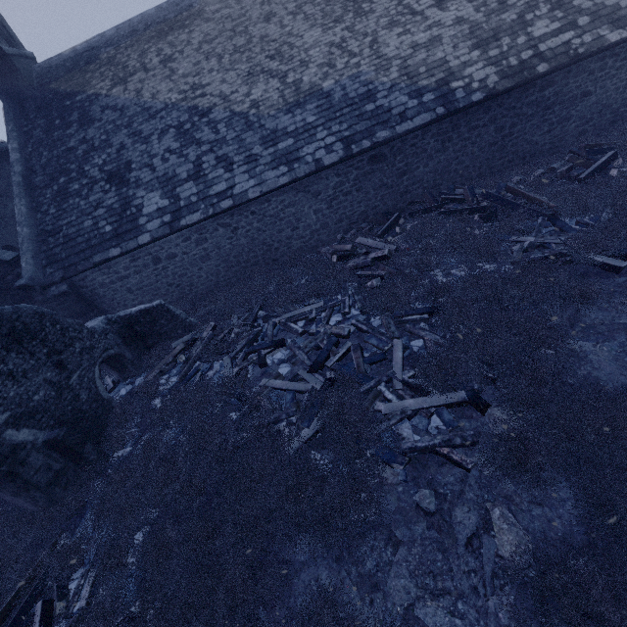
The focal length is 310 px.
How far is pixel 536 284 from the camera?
6.56 meters

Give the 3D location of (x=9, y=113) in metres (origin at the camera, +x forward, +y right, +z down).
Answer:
(12.13, -11.77, -7.75)

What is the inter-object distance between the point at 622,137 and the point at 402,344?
10.9 metres

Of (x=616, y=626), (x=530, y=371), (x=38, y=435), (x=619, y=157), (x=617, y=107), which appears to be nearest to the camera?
(x=616, y=626)

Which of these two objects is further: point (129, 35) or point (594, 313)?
point (129, 35)

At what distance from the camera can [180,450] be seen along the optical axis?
6.47 metres

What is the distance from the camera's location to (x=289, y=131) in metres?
10.4

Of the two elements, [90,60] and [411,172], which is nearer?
[411,172]

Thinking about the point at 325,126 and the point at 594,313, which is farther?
the point at 325,126

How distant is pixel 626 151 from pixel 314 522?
13.0 m

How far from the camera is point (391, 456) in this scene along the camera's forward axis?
5.08 metres

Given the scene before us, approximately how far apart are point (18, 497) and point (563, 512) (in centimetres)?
929

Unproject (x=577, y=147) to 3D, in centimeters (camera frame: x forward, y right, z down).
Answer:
(1062, 895, -563)

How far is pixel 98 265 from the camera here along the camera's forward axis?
1081 centimetres

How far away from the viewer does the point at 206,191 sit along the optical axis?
10.5 m

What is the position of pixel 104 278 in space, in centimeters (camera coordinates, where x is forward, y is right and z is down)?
(1128, -753, -125)

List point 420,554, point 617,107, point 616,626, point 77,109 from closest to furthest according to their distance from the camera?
1. point 616,626
2. point 420,554
3. point 617,107
4. point 77,109

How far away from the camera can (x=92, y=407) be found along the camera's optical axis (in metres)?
7.74

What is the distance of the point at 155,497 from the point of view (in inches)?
233

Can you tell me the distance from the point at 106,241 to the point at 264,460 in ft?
31.6

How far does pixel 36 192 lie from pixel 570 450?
16759 mm

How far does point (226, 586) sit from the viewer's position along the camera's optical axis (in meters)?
4.29

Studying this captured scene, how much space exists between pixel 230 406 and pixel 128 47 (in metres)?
14.2
